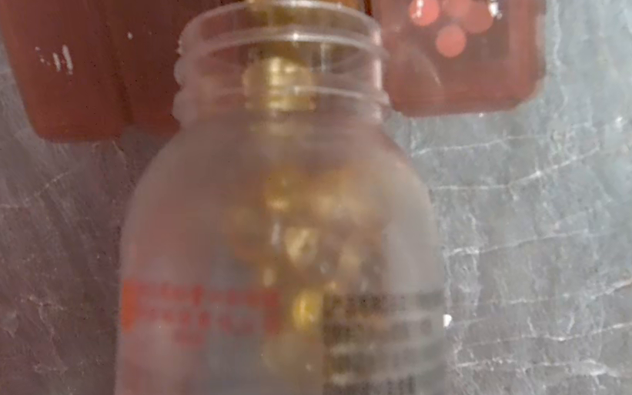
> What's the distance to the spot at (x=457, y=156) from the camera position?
0.126 meters
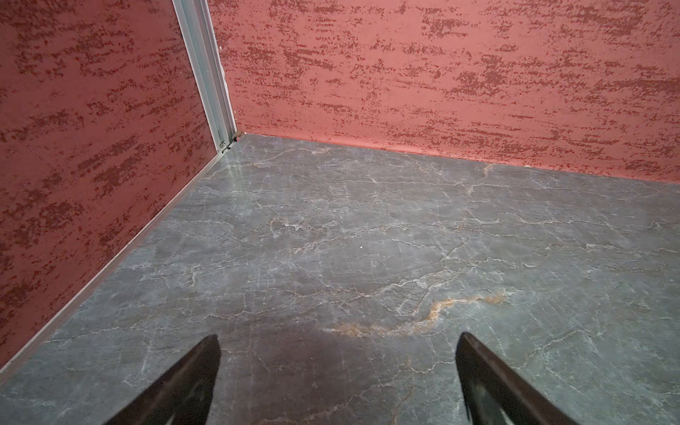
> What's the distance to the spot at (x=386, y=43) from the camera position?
0.351 meters
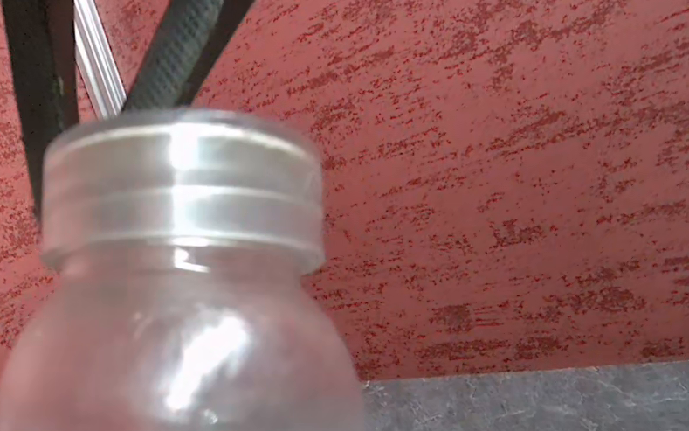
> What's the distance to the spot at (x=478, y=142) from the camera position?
0.638 meters
